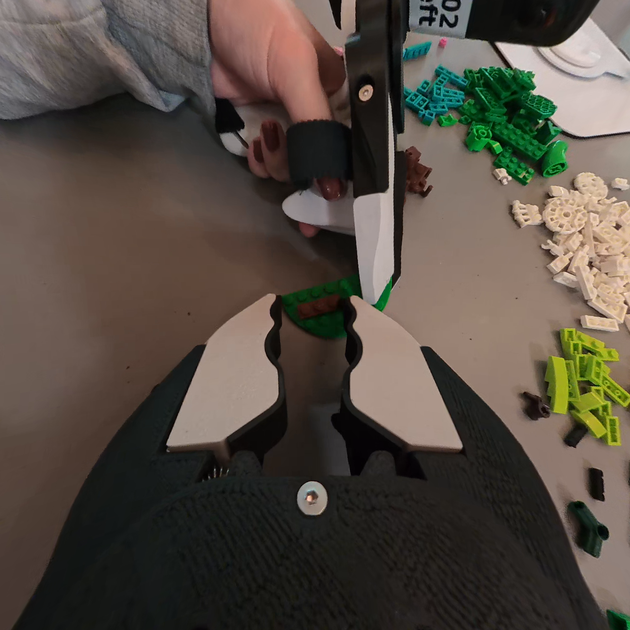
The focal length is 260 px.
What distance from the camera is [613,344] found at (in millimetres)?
180

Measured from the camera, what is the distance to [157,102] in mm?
166

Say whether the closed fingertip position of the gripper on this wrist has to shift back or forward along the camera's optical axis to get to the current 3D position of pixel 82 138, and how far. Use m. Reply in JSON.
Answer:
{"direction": "forward", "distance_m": 0.028}

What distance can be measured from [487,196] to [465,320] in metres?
0.111

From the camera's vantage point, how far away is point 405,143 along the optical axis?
214 mm

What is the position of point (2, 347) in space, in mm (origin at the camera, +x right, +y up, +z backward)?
(-152, -16, -128)

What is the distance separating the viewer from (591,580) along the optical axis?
0.132m

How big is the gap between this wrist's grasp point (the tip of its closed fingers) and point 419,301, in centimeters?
7.2

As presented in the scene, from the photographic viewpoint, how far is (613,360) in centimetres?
17.2

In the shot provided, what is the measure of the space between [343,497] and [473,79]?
0.340m

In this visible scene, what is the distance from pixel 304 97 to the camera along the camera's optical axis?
0.117 metres

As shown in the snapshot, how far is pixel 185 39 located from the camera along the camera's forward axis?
0.128m

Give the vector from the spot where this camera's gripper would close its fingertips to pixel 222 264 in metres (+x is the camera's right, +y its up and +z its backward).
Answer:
(-0.055, 0.022, -0.014)

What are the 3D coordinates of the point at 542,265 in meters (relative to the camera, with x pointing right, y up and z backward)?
(0.167, 0.036, -0.193)

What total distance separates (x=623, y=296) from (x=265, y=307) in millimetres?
251

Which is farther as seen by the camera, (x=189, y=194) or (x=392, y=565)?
(x=189, y=194)

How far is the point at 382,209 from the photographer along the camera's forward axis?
117 millimetres

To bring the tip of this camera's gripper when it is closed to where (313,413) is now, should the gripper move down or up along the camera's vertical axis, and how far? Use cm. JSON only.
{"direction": "down", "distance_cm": 6.0}

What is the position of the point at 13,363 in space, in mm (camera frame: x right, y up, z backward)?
(-145, -23, -127)

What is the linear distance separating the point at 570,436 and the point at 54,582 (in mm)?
219

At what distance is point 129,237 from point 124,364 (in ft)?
0.247

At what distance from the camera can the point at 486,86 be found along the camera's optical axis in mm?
241

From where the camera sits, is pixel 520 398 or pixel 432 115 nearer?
pixel 520 398

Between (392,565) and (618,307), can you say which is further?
(618,307)

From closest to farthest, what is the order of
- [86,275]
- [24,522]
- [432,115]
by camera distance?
1. [24,522]
2. [86,275]
3. [432,115]

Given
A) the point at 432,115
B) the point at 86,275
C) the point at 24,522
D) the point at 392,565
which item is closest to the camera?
the point at 392,565

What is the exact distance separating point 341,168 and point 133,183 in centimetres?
13.7
